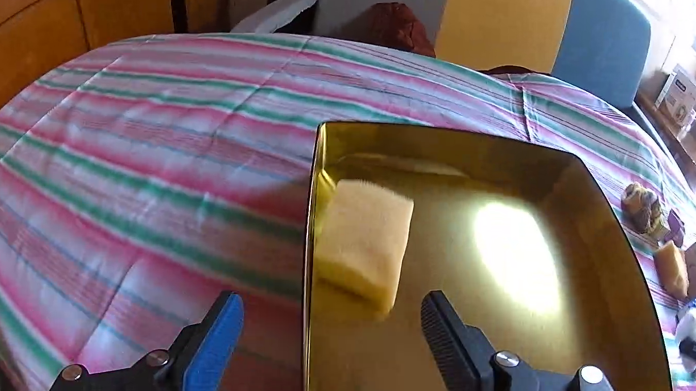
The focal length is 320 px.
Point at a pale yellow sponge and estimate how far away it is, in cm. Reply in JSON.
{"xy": [364, 243], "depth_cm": 19.9}
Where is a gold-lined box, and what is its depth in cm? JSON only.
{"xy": [597, 221], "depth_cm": 22.5}
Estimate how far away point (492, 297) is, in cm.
21.7
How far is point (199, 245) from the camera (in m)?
0.228
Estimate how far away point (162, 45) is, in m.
0.464
